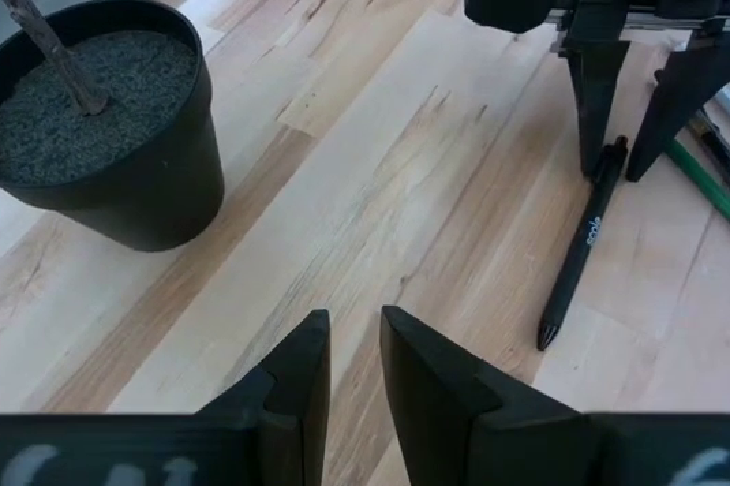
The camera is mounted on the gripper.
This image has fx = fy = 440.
distance gripper fingertips→the black pen at pixel (614, 152)? Reply in plain English. Roughly 24.0 cm.
